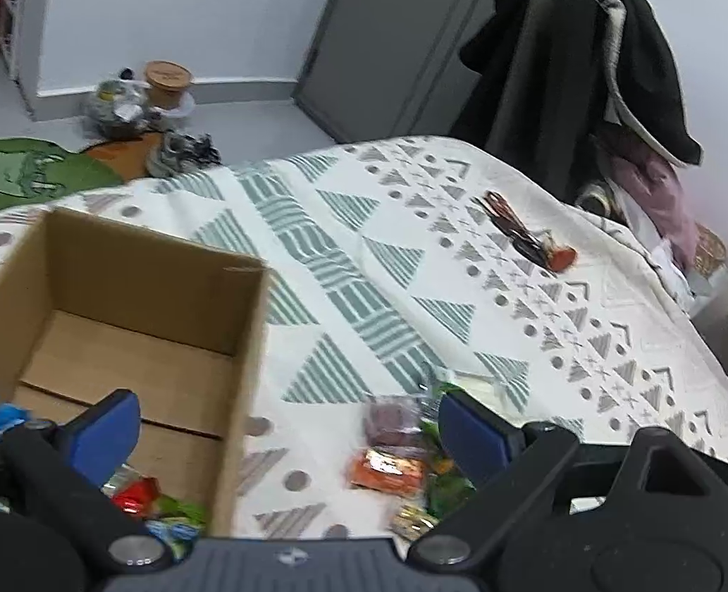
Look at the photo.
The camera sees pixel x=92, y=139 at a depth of 116.6 centimetres.
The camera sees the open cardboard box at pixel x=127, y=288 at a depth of 32.0 centimetres.
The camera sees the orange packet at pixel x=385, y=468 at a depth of 34.2 centimetres.
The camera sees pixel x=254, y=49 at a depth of 149.3 centimetres.
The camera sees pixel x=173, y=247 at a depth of 29.8 centimetres.
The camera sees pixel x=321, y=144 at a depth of 161.9 centimetres.
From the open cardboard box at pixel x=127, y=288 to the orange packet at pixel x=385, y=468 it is 21.0 centimetres.
